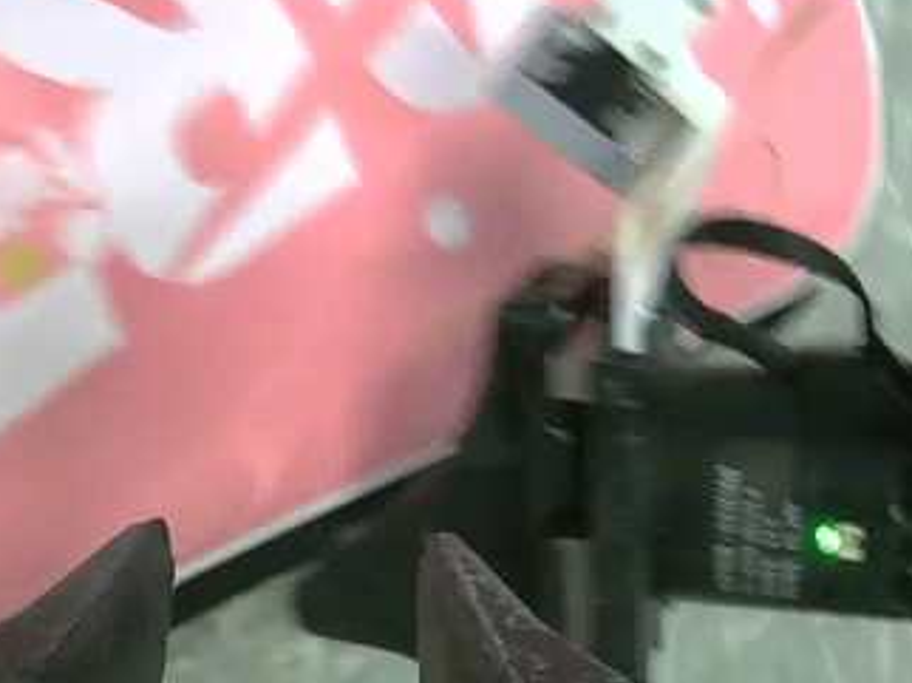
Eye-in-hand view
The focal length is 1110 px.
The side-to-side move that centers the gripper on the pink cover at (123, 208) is 52 mm left.
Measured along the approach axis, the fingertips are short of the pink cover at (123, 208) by 148 mm.
